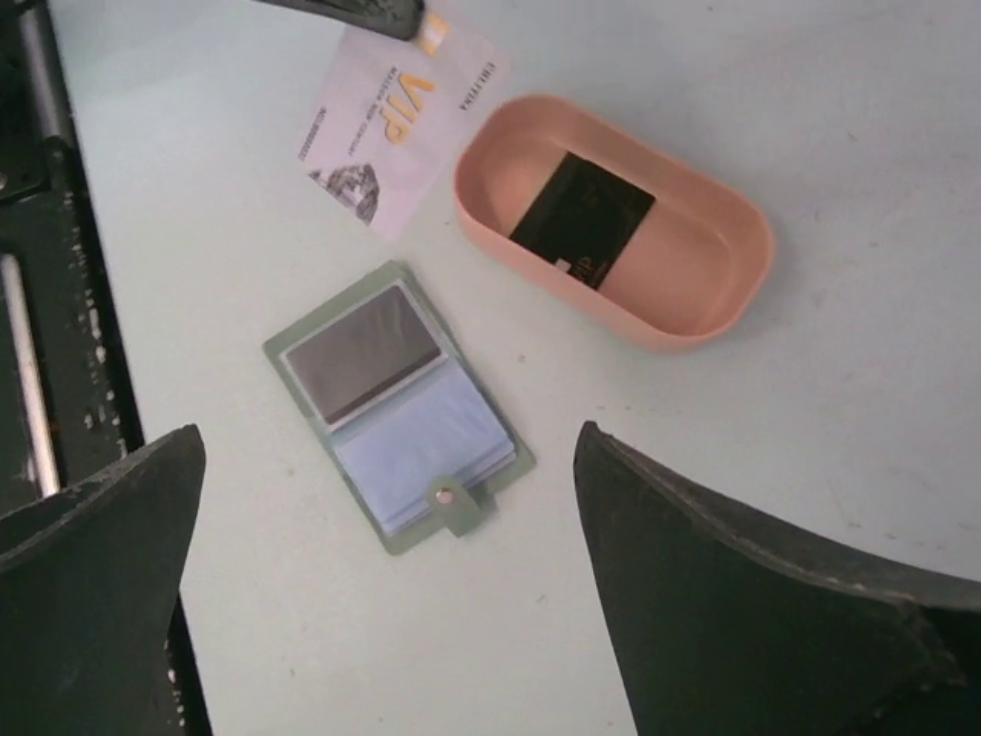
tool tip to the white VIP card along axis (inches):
5.1
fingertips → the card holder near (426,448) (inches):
10.1
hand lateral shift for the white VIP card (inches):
right 0.3
